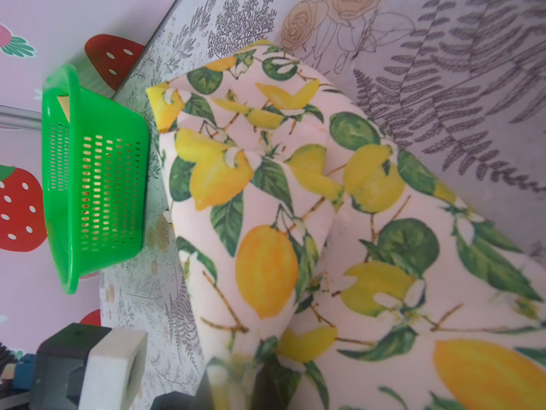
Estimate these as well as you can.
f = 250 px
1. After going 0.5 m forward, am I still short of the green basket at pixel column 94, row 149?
no
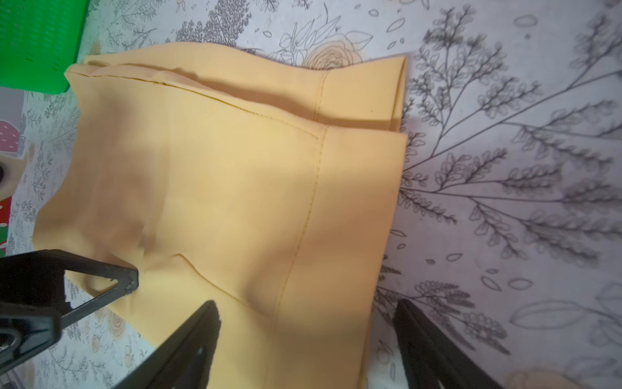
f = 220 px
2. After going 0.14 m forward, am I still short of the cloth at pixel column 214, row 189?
no
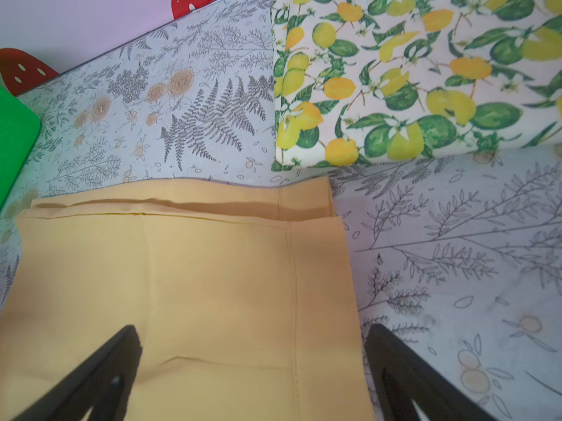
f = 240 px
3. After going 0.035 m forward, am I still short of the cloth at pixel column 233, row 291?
yes
